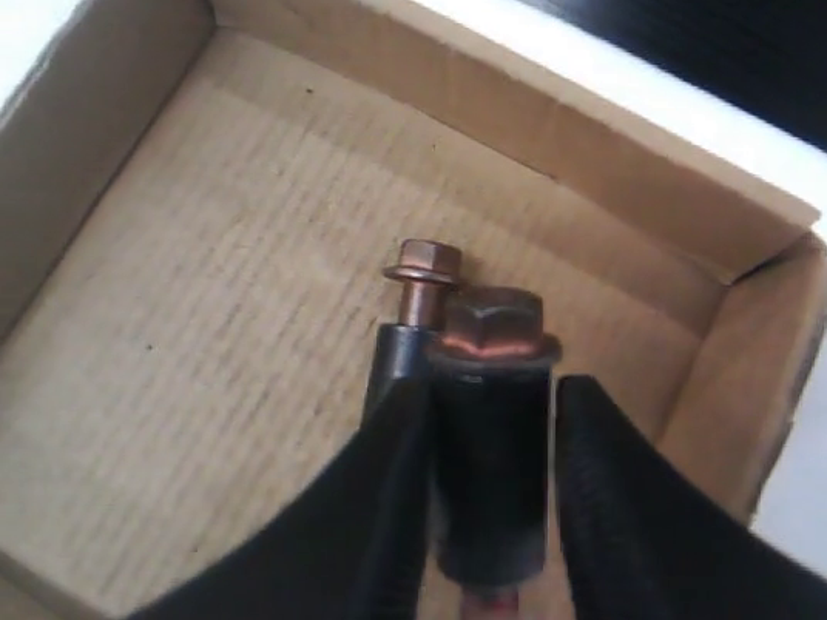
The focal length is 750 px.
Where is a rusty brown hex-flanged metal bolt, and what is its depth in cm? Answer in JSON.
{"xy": [426, 270], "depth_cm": 17.6}
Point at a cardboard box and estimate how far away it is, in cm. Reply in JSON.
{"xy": [244, 117], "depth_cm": 19.0}
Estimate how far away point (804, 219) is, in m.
0.16
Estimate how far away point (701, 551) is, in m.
0.07
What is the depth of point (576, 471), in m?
0.10
